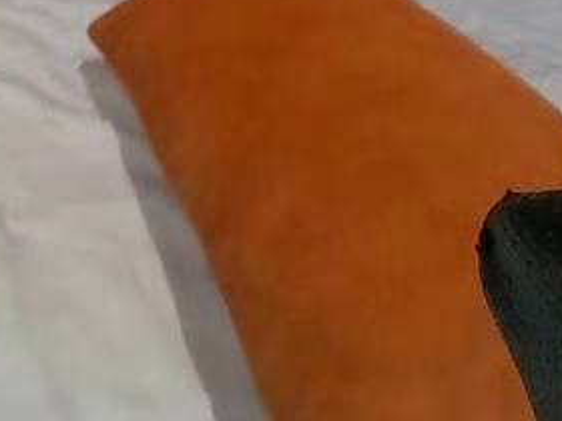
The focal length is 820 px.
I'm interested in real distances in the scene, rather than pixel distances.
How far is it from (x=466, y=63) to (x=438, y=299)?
0.183 meters

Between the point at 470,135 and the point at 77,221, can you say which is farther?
the point at 77,221

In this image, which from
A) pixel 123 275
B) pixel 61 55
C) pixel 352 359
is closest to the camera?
pixel 352 359

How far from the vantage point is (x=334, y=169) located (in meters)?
0.387

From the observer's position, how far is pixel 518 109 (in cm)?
42.0

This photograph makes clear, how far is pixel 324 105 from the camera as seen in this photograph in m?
0.425

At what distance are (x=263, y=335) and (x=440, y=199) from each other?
9.7 centimetres

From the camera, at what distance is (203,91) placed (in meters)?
0.480

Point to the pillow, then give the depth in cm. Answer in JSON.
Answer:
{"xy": [408, 265], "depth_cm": 33.9}

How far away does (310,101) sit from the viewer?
0.432m

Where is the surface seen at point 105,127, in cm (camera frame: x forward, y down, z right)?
(58.7, -6.1, -13.0)

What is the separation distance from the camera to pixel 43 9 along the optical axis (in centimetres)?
71.8

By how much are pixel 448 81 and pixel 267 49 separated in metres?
0.112

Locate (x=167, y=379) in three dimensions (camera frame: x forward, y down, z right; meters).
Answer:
(0.420, 0.088, -0.059)

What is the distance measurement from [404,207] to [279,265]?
60 millimetres

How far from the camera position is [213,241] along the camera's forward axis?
40.7 cm

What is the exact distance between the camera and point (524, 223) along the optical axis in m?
0.097

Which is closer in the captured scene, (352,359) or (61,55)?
(352,359)
